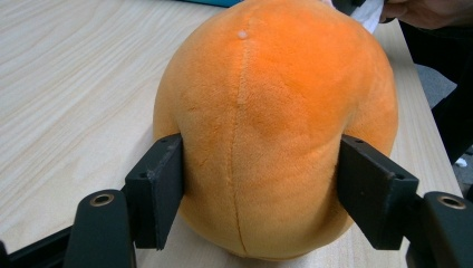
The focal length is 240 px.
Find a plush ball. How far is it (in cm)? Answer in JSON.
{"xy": [273, 122], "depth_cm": 7.4}
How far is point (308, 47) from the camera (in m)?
0.076
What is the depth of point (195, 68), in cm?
8.2
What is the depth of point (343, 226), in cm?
9.4
